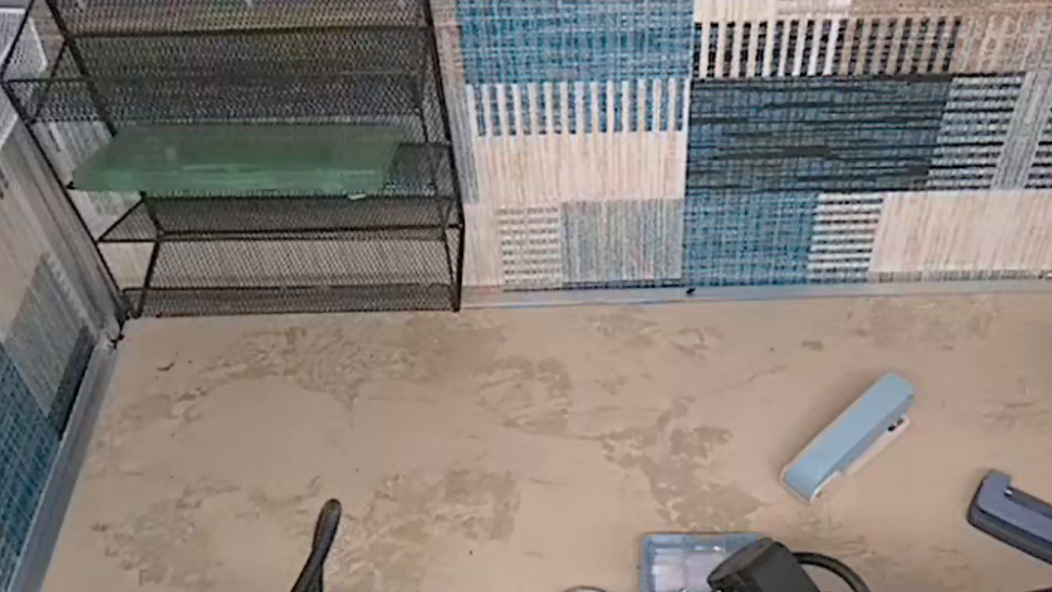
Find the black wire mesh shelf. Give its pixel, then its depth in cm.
(239, 155), 99.2 cm
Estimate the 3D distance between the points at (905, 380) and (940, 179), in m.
0.245
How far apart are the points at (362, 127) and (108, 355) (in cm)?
41.2
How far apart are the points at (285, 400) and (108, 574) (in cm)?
24.0
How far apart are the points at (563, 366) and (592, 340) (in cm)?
4.7
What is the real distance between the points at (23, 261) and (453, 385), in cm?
43.6
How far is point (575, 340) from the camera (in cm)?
120.1
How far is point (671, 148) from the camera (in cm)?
113.6
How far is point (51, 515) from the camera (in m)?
1.129
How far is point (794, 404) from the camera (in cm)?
114.0
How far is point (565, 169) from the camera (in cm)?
115.3
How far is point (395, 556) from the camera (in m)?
1.030
